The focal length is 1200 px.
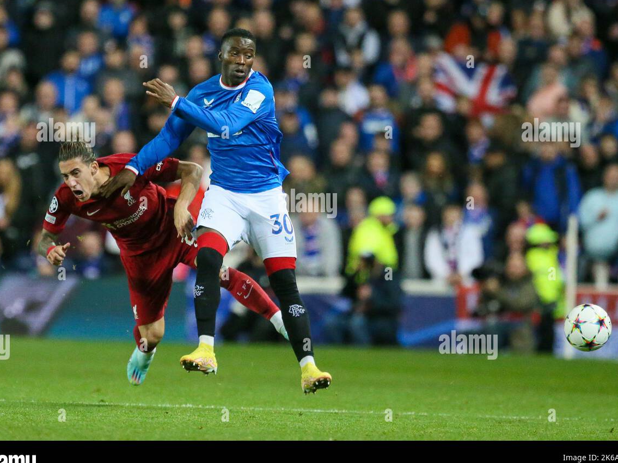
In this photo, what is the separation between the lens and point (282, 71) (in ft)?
59.3

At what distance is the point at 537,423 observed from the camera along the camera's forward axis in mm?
9052

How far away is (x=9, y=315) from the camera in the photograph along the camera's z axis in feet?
52.6

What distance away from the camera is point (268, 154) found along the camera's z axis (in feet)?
29.9

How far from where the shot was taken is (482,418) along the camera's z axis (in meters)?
9.28

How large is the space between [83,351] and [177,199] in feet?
18.2

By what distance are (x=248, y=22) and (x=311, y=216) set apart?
412cm

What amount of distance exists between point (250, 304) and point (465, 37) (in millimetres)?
10224

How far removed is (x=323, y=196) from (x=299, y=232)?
0.60 meters

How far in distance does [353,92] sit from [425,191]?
2.33 metres

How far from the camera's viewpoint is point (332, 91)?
56.9 feet

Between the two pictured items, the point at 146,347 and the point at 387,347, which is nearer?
the point at 146,347

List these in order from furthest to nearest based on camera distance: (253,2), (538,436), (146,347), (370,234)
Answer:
(253,2) → (370,234) → (146,347) → (538,436)

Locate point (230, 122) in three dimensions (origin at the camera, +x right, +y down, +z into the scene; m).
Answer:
(-0.56, -0.78, 8.51)

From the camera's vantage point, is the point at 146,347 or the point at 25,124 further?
the point at 25,124

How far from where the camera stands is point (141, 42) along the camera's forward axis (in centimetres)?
1843

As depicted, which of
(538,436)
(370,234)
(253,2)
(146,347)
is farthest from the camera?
(253,2)

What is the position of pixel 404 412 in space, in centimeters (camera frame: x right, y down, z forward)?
(77, 145, 959)

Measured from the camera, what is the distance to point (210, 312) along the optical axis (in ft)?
28.3

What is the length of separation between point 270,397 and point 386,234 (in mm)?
5880

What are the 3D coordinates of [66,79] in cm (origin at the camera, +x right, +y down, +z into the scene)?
(-368, -230, 1816)

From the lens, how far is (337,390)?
11.1 m

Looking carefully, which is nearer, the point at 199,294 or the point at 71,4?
the point at 199,294
